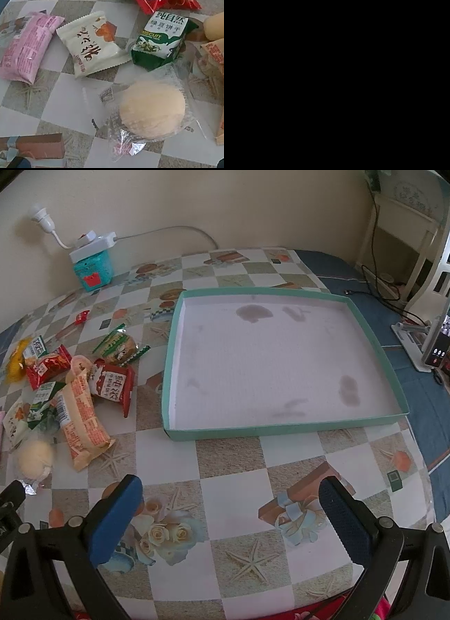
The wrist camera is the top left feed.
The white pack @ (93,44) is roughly 0.062m across.
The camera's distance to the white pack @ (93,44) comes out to 0.263m.
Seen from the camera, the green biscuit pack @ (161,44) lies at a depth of 0.238m.
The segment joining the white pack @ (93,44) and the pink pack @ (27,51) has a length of 0.087m.
